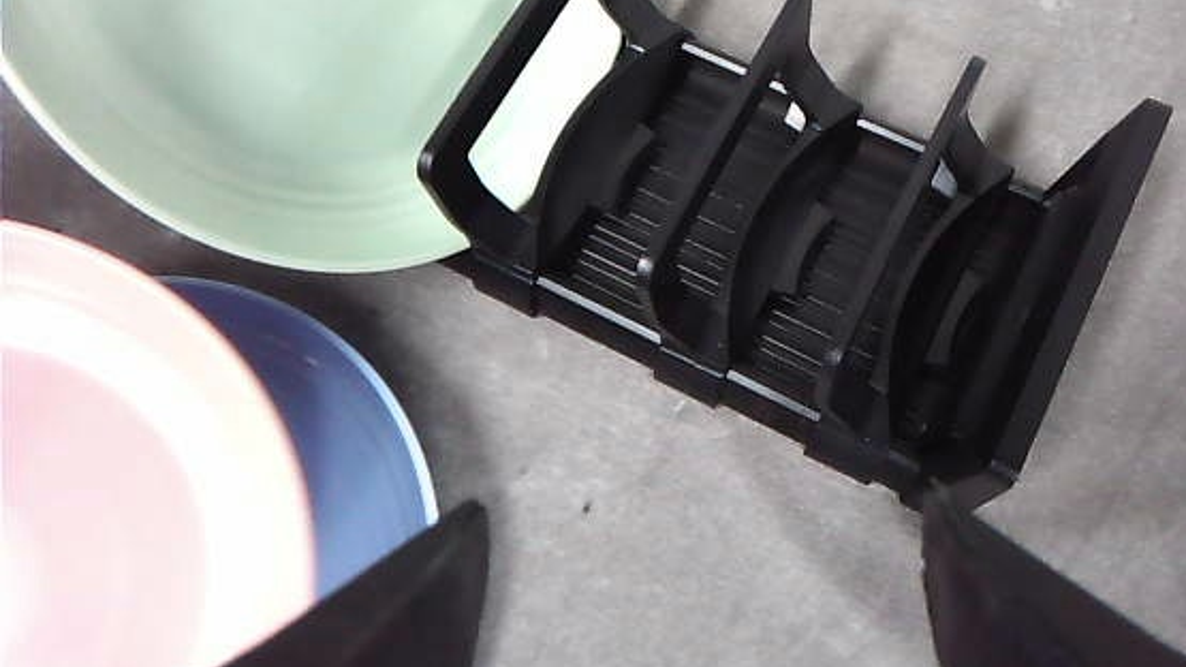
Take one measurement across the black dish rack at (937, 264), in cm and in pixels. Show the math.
Real span ≈ 17.8 cm
Edge pixels: (478, 67), (1080, 322)
Apparent span = sqrt((1080 - 478)^2 + (322 - 67)^2) = 654 px
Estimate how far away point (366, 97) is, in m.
0.30
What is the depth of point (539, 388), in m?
0.32
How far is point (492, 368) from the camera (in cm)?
32.6
